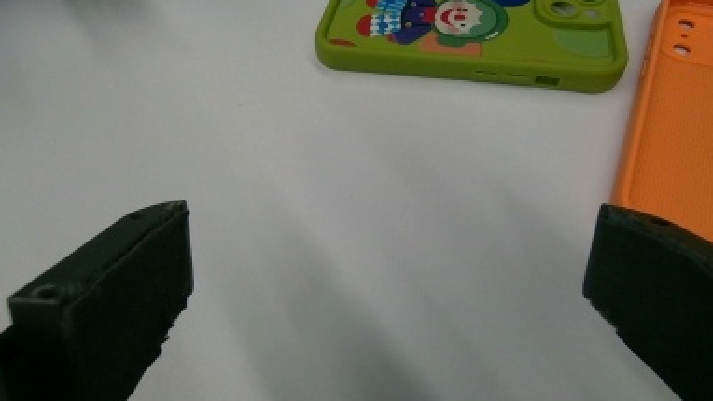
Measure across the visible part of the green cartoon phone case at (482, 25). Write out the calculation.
Actual span ~ 14.9 cm
Edges: (326, 11), (623, 39)
Apparent span = sqrt((623 - 326)**2 + (39 - 11)**2) = 298 px
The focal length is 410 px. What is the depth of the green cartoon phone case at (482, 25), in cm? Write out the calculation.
Distance = focal length * actual span / apparent span = 410 * 14.9 / 298 = 20.5 cm
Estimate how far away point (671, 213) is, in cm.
15.3
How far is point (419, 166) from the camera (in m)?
0.18
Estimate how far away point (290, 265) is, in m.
0.16
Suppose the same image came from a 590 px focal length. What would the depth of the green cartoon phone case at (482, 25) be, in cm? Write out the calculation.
Distance = focal length * actual span / apparent span = 590 * 14.9 / 298 = 29.5 cm
